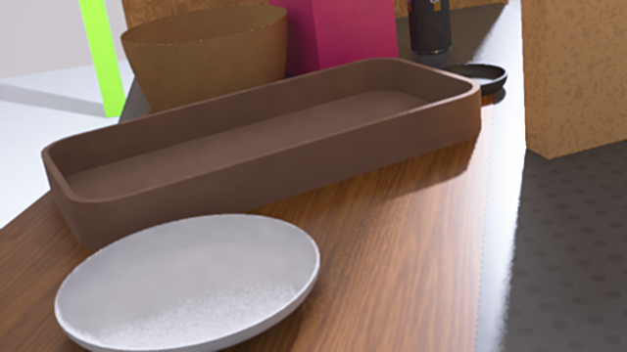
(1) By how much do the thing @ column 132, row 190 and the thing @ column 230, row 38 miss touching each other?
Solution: 5.3 cm
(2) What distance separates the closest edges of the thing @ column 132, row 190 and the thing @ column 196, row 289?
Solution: 2.1 cm
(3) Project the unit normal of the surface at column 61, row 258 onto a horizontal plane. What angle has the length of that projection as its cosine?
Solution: 90 degrees
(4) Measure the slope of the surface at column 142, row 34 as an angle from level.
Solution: 84 degrees
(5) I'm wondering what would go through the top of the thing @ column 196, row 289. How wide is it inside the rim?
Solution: 16.7 cm
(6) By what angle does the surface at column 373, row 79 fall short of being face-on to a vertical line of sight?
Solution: 90 degrees
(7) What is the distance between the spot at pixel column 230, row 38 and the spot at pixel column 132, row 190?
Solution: 22.9 cm
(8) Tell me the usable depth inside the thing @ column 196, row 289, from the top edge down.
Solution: 1.5 cm
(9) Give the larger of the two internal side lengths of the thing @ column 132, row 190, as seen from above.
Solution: 37.2 cm
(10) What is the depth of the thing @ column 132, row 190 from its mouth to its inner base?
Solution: 3.5 cm
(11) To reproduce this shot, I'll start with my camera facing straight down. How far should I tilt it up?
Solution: 68 degrees
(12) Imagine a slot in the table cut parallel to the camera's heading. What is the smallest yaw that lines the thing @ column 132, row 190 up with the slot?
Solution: 66 degrees
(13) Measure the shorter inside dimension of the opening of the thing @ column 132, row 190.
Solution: 18.0 cm
